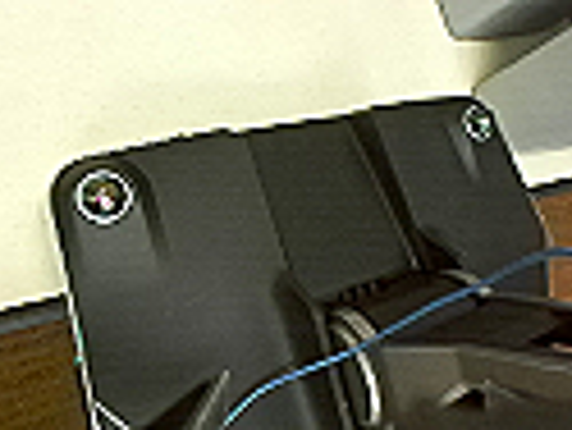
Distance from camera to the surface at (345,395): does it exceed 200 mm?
Yes.
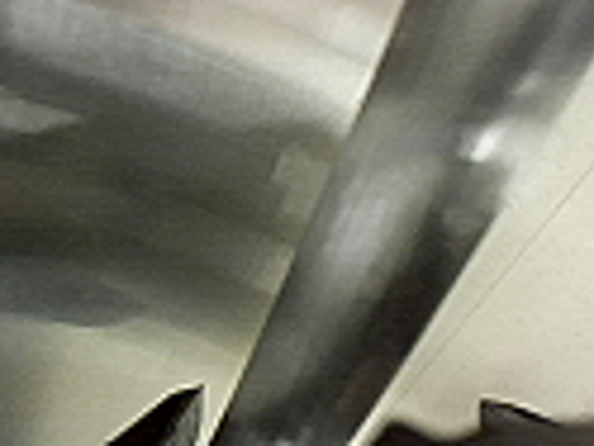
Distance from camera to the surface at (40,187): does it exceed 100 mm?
Yes.
